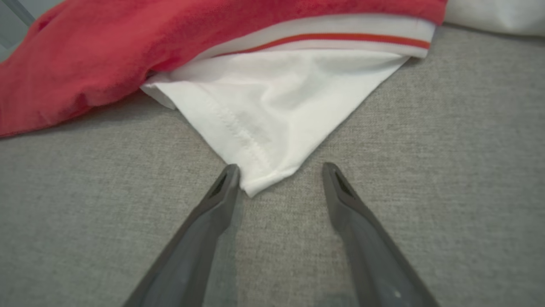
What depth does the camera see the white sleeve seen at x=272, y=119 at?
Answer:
108 millimeters
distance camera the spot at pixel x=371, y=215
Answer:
73 millimeters
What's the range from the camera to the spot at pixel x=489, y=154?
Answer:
86 millimeters
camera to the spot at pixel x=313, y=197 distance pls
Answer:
90 millimeters
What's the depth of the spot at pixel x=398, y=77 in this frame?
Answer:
115 millimeters
